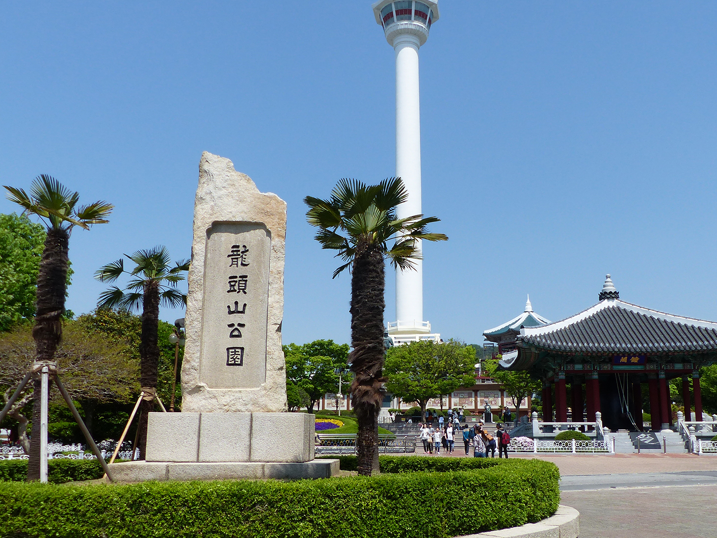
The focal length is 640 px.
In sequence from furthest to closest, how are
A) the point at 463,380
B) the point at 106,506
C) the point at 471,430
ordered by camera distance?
the point at 463,380, the point at 471,430, the point at 106,506

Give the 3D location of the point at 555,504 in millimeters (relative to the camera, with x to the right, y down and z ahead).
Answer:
(2628, 3138, 8216)

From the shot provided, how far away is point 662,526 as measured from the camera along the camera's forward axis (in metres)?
10.7

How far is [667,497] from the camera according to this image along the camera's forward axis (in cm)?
1495

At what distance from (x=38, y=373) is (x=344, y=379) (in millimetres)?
63179

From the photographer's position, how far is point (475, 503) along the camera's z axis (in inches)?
267

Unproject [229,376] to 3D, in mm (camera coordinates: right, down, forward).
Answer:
(-1898, 1598, 9552)

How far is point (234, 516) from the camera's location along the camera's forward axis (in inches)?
236

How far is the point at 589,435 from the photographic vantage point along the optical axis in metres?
35.5

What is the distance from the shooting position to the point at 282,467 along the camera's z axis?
342 inches

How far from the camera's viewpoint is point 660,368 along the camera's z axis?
3839 centimetres

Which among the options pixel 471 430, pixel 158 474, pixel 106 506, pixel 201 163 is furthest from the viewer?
pixel 471 430

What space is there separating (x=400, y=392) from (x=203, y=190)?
2077 inches

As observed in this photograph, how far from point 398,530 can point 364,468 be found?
13.3 feet

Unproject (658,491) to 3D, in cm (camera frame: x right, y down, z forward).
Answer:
(798, 592, 1620)

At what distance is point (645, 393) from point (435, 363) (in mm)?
28215

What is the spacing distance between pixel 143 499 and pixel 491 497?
12.0 ft

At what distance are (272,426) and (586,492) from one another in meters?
10.9

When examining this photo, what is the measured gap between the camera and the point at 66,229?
420 inches

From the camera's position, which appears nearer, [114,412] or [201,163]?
[201,163]

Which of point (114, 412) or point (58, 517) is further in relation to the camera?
point (114, 412)

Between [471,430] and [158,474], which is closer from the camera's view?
[158,474]

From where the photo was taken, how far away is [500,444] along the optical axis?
26.0m
